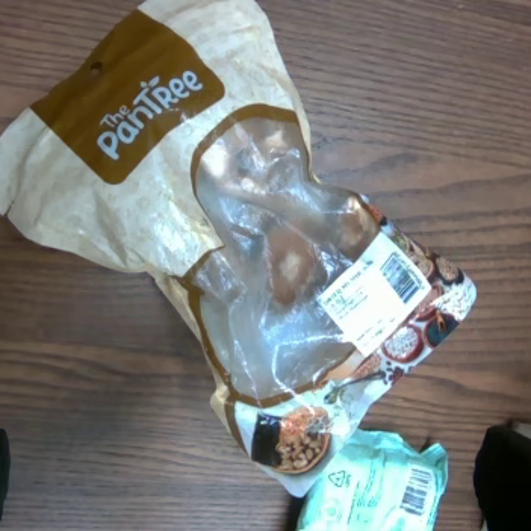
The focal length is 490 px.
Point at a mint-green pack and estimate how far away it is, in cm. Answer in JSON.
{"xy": [378, 489], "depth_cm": 25.9}
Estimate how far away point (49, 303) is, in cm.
24.5
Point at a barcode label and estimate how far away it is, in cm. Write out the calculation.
Position in the image: (419, 483)
Edge pixels: (410, 514), (424, 470)
Size in the image = √((424 - 410)² + (514 - 470)²) = 46 px
Actual size ≈ 2.4 cm
Distance from the camera = focal length × actual size / size in the image = 490 × 2.4 / 46 = 25.6 cm
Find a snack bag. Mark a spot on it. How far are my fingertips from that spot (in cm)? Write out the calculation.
Where the fingertips would meet: at (233, 446), depth ≈ 9.5 cm
Snack bag: at (142, 173), depth ≈ 20.0 cm
Ahead = object depth - fingertip depth = 20.0 - 9.5 = 10.5 cm
Right of the fingertips ≈ -3.8 cm
Down from the fingertips ≈ -7.4 cm
Straight-line distance = √(ahead² + right² + down²) = √(10.5² + (-3.8)² + (-7.4)²) = 13.4 cm
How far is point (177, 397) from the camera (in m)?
0.260
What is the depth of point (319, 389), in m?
0.234
